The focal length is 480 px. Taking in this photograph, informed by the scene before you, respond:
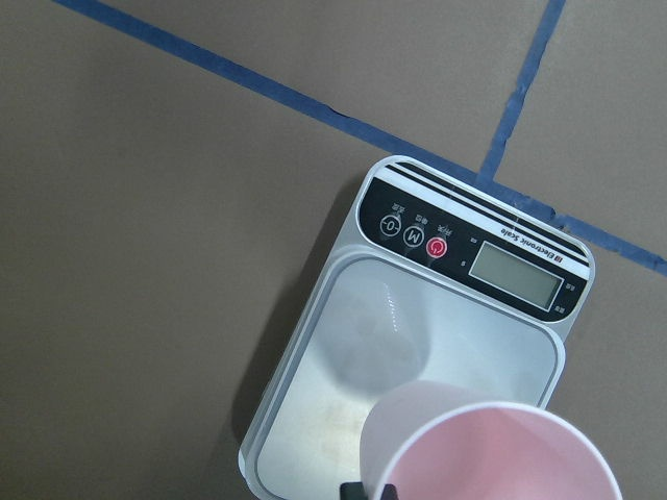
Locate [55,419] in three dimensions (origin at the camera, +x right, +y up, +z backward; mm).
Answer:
(-161, -96, -279)

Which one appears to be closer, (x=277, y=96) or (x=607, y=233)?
(x=277, y=96)

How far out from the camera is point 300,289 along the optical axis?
0.287 m

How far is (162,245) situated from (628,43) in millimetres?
304

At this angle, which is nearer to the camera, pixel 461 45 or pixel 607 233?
pixel 461 45

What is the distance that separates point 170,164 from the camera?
0.895ft

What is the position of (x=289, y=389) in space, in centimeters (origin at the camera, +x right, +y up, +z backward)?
(-2.4, -7.3, -25.9)

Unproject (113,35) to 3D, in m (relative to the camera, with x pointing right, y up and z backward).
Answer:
(-0.120, 0.118, -0.264)

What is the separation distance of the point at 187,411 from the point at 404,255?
0.158m

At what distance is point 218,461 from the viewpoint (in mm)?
291

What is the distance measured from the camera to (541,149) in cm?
29.4

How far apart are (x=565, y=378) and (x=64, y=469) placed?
31.1cm

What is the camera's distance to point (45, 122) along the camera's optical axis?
0.264 m

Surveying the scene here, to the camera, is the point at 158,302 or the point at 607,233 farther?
the point at 607,233

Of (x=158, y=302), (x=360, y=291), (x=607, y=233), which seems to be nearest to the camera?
(x=360, y=291)

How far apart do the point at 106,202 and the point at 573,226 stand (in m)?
0.278

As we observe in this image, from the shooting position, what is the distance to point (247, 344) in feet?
0.940

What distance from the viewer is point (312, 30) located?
274mm

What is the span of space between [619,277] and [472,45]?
0.172 meters

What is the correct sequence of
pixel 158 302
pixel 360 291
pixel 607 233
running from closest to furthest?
pixel 360 291
pixel 158 302
pixel 607 233

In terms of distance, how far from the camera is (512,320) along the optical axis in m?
0.270

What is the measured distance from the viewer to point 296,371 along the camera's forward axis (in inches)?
10.20

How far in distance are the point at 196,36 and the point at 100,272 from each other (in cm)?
14.2
